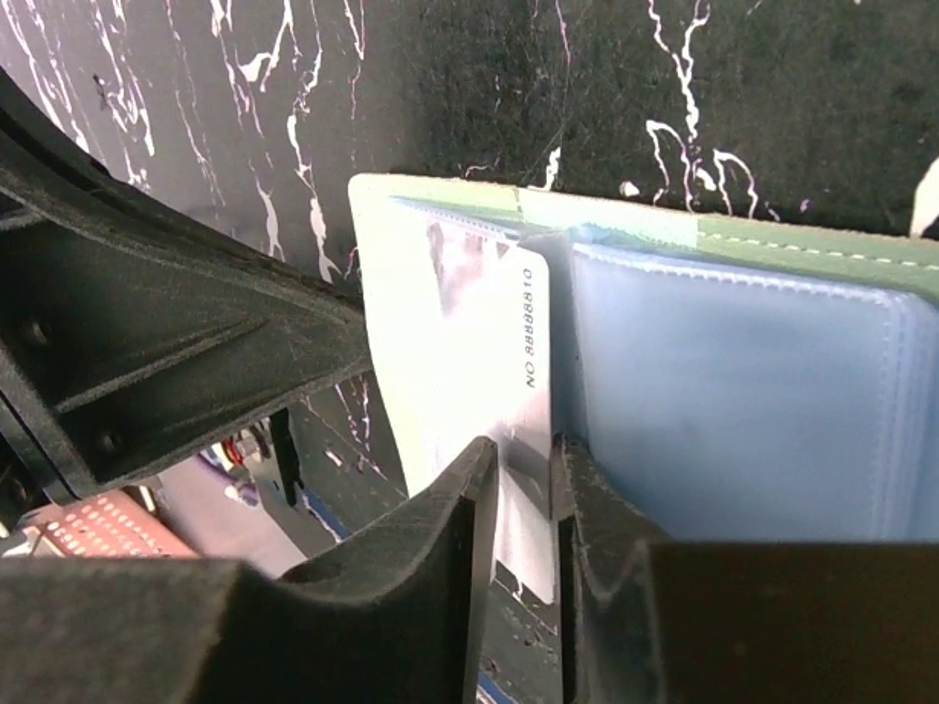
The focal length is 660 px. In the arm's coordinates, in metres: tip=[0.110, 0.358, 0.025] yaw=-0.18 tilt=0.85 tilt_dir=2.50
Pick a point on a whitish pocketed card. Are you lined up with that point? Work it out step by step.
Whitish pocketed card: pixel (454, 283)
Where the gripper would land if lowered straight down: (522, 451)
Error right in the picture ≈ -0.019 m
Error up in the picture ≈ 0.035 m
Picture right, in the arm's axes = (cos(yaw), sin(yaw)) = (cos(-0.18), sin(-0.18)) = (0.984, -0.179)
Picture up, in the arm's axes = (-sin(yaw), cos(yaw)) = (0.179, 0.984)
Move = error right * picture right + error up * picture up = -0.019 * (0.984, -0.179) + 0.035 * (0.179, 0.984) = (-0.012, 0.038) m
Goal = tip + move = (0.110, 0.358) + (-0.012, 0.038) = (0.098, 0.396) m
Length of the move = sqrt((-0.012)^2 + 0.038^2) = 0.040 m
Lined up (within 0.02 m)? 0.040 >= 0.02, so no
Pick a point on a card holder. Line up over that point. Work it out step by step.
Card holder: pixel (759, 370)
Where the gripper would land if lowered straight down: (522, 451)
Error right in the picture ≈ 0.052 m
Error up in the picture ≈ 0.042 m
Picture right, in the arm's axes = (cos(yaw), sin(yaw)) = (cos(-0.18), sin(-0.18)) = (0.984, -0.179)
Picture up, in the arm's axes = (-sin(yaw), cos(yaw)) = (0.179, 0.984)
Move = error right * picture right + error up * picture up = 0.052 * (0.984, -0.179) + 0.042 * (0.179, 0.984) = (0.059, 0.032) m
Goal = tip + move = (0.110, 0.358) + (0.059, 0.032) = (0.169, 0.390) m
Length of the move = sqrt(0.059^2 + 0.032^2) = 0.067 m
Lined up before the move (within 0.02 m)? 0.067 >= 0.02, so no
